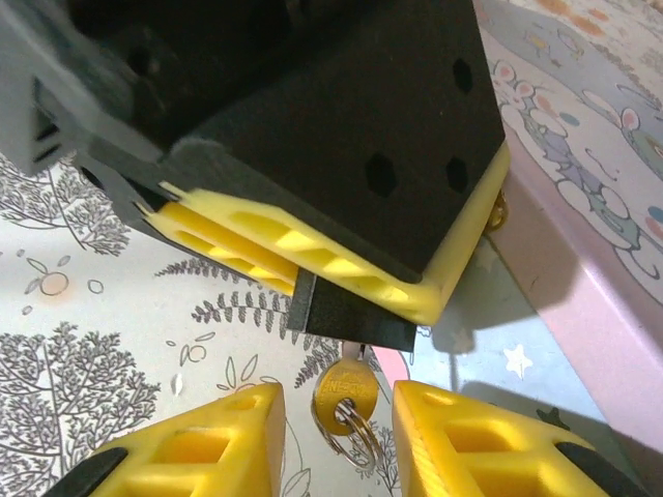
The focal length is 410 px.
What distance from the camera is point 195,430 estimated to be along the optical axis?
0.071 meters

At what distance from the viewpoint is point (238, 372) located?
5.62 inches

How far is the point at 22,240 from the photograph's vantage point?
0.150 m

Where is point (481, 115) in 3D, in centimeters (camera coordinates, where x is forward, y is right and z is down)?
(6.9, 2.5, -2.3)

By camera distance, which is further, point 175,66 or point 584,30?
point 584,30

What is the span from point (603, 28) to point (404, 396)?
1.491ft

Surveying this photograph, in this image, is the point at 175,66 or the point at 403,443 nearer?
the point at 175,66

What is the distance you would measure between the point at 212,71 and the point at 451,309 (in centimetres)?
8.6

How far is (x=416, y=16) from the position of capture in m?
0.060

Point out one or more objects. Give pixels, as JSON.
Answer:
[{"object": "brass key", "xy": [345, 385]}]

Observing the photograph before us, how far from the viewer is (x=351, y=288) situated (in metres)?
0.072

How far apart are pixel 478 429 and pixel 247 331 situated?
9.8 centimetres

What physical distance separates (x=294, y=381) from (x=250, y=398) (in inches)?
2.57

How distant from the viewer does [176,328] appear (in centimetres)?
14.6

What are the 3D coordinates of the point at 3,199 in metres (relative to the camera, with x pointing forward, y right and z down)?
(0.156, -0.129, -0.019)

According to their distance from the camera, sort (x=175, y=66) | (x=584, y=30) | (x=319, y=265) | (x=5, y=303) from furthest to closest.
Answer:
(x=584, y=30), (x=5, y=303), (x=319, y=265), (x=175, y=66)

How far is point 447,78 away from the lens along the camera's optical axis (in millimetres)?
64

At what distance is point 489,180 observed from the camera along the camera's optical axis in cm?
7.2
